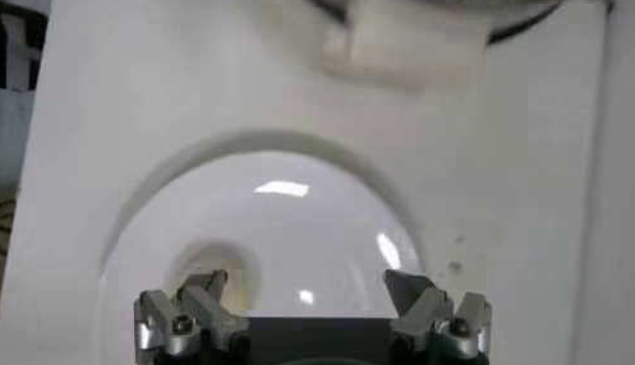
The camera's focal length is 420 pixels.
- Let me check the distance from the plate at (284, 223) to the surface at (525, 347).
a) 11.8 in
b) 17.9 in
- a)
- Camera distance of the bun at (237, 290)?
a) 15.9 in
b) 3.8 in
c) 7.8 in
- a)
- In terms of depth, which comes first from the camera: the plate at (284, 223) or the surface at (8, 67)?
a) the surface at (8, 67)
b) the plate at (284, 223)
- b)
